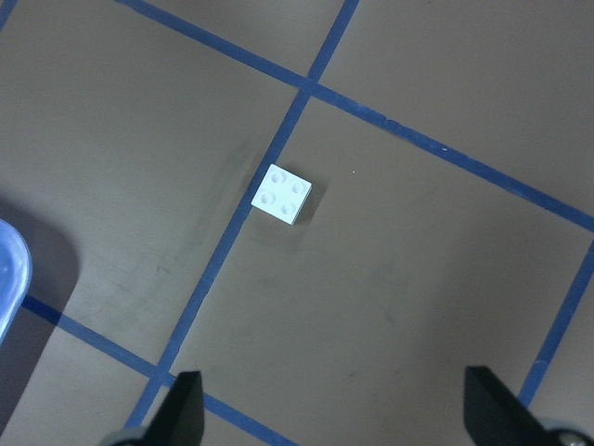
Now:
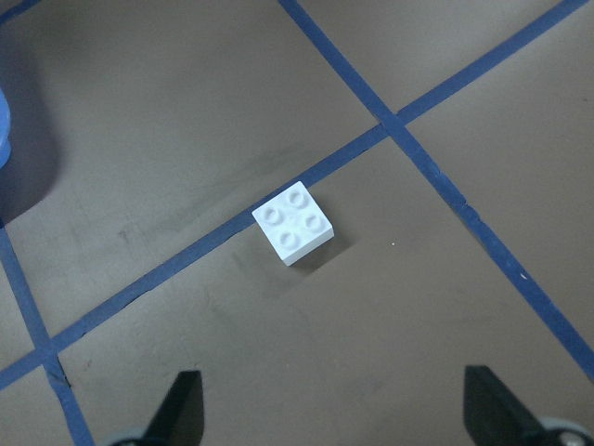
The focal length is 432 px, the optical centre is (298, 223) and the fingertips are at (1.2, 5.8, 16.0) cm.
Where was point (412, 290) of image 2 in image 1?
[381, 195]
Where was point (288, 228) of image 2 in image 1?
[282, 200]
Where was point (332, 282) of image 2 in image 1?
[328, 219]
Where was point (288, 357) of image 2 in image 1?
[325, 281]
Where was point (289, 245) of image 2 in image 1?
[290, 212]
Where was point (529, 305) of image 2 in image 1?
[456, 165]
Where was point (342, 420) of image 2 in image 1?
[380, 299]
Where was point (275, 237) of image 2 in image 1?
[277, 211]
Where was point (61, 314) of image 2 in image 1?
[153, 346]
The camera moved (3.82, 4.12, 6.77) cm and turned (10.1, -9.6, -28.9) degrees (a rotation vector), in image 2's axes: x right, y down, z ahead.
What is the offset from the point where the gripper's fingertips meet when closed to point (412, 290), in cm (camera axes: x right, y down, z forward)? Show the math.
Same point in image 1: (381, 195)
Lens distortion: small
With the camera's turn undone = (381, 195) rotated by (-10.1, 9.6, 28.9) degrees = (442, 334)
Parallax in y = 334 - 290 = 44 px
Pixels from centre = 334 - 223 = 111 px
Depth = (focal length · move down - pixels from centre · move ahead) / parallax = (432 · 4.12 - 111 · 6.77) / 44 = (1779.84 - 751.47) / 44 = 1028.37 / 44 = 23.4 cm
Right of the camera = (x - centre x) · depth / focal length = (412 - 298) · 23.4 / 432 = 6.2 cm
Down from the camera = (y - centre y) · depth / focal length = (290 - 223) · 23.4 / 432 = 3.6 cm
From the fingertips = (right, down, depth) - fingertips = (6.2, 3.6, 23.4) - (1.2, 5.8, 16.0) = (5.0, -2.2, 7.4) cm
Between the fingers? no
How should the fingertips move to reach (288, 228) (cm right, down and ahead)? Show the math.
Same point in image 1: (282, 200)
Lens distortion: small
With the camera's turn undone = (282, 200) rotated by (-10.1, 9.6, 28.9) degrees = (346, 287)
Parallax in y = 287 - 228 = 59 px
Pixels from centre = 287 - 223 = 64 px
Depth = (focal length · move down - pixels from centre · move ahead) / parallax = (432 · 4.12 - 64 · 6.77) / 59 = (1779.84 - 433.28) / 59 = 1346.56 / 59 = 22.8 cm
Right of the camera = (x - centre x) · depth / focal length = (288 - 298) · 22.8 / 432 = -0.5 cm
Down from the camera = (y - centre y) · depth / focal length = (228 - 223) · 22.8 / 432 = 0.3 cm
From the fingertips = (right, down, depth) - fingertips = (-0.5, 0.3, 22.8) - (1.2, 5.8, 16.0) = (-1.7, -5.5, 6.8) cm
Between the fingers? no
